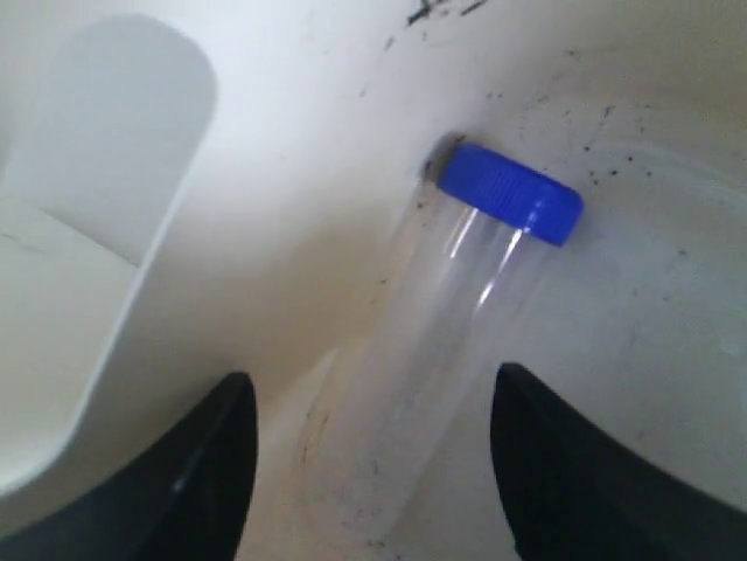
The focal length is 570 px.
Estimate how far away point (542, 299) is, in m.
0.151
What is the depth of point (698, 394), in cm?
13.2
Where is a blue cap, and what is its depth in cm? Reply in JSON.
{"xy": [509, 192], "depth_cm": 13.3}
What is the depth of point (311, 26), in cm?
9.1
